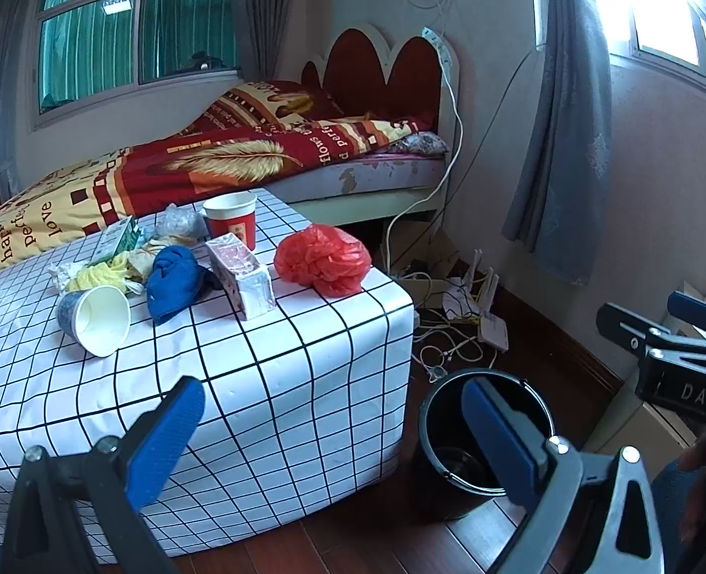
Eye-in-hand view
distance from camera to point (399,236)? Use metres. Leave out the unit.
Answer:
1.154
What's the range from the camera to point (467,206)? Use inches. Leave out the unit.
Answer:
42.5
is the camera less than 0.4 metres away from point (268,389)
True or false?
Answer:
True
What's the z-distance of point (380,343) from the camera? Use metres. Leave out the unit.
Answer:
0.320
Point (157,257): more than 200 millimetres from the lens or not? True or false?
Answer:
True
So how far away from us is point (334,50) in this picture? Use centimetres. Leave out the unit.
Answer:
138.1
